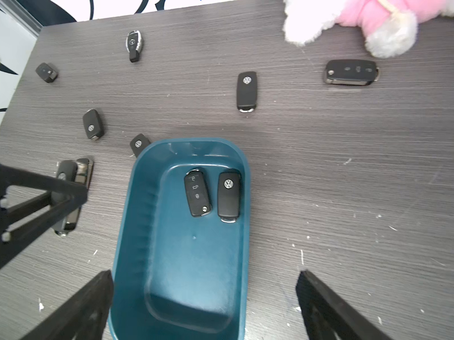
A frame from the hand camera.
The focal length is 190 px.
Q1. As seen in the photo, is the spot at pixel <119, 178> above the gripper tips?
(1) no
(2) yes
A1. (2) yes

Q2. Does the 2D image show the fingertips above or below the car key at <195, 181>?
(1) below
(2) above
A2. (1) below

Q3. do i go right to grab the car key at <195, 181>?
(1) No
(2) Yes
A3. (1) No

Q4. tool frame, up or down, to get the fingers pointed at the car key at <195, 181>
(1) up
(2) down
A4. (2) down

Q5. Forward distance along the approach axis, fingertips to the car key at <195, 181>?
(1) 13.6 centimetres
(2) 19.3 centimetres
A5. (2) 19.3 centimetres

